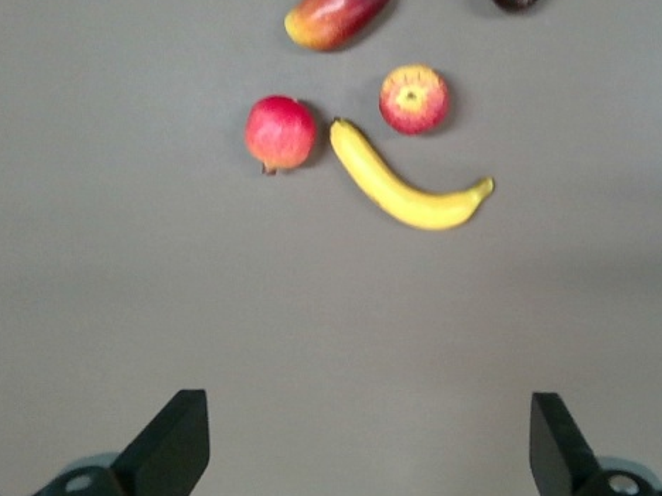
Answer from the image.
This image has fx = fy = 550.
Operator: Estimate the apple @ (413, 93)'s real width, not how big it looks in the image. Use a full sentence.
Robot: Edge to edge, the apple @ (413, 93) spans 7.1 centimetres.
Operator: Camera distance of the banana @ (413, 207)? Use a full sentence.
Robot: Along the camera's viewing axis, the banana @ (413, 207) is 60.2 centimetres out.
